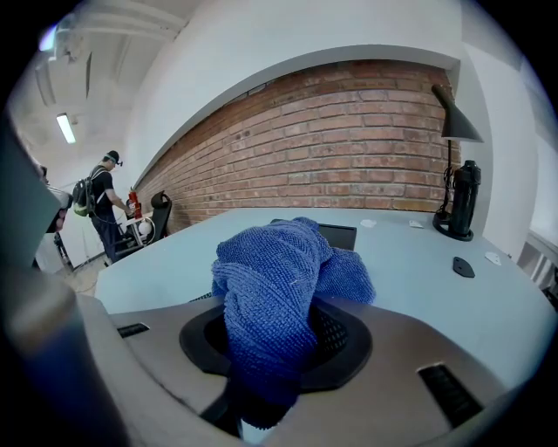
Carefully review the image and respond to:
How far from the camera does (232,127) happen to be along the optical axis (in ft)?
2.24

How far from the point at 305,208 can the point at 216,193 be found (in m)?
0.69

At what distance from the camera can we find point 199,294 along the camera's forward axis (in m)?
0.20

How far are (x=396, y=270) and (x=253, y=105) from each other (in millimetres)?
906

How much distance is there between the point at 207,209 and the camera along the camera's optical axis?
1.05 m

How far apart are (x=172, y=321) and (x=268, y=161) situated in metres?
0.73

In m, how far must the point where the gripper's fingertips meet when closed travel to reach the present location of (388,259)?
0.25

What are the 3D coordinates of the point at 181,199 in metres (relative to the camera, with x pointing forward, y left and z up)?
(1.231, 1.057, 0.254)

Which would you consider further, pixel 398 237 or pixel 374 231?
pixel 374 231

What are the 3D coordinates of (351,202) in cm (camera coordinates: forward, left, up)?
(55.2, -33.1, 9.0)

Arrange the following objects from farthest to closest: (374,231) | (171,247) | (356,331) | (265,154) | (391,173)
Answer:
1. (265,154)
2. (391,173)
3. (171,247)
4. (374,231)
5. (356,331)

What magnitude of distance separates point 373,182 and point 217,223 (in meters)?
0.72

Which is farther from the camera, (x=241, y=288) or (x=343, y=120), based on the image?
(x=343, y=120)

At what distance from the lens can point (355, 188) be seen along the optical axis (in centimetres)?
52.4

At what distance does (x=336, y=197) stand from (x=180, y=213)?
5.389ft

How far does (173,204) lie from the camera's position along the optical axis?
1390mm

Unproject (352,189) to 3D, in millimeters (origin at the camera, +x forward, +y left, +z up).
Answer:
(530, -326, 150)

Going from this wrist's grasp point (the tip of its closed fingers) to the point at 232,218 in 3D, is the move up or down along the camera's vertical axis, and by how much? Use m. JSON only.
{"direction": "up", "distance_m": 0.073}

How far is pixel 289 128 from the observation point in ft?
1.82

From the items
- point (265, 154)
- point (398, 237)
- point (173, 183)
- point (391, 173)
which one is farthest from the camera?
point (173, 183)

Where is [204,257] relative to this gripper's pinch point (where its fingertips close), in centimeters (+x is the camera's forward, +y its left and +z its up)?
(21.0, 19.1, -3.8)

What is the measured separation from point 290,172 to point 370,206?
1.349 feet

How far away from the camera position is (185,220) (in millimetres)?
1338

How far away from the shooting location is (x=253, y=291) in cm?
6.9

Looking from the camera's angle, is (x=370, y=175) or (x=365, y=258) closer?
(x=365, y=258)

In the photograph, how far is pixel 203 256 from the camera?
322mm

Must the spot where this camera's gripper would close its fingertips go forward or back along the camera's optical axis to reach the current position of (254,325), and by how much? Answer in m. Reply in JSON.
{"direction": "back", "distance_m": 0.044}
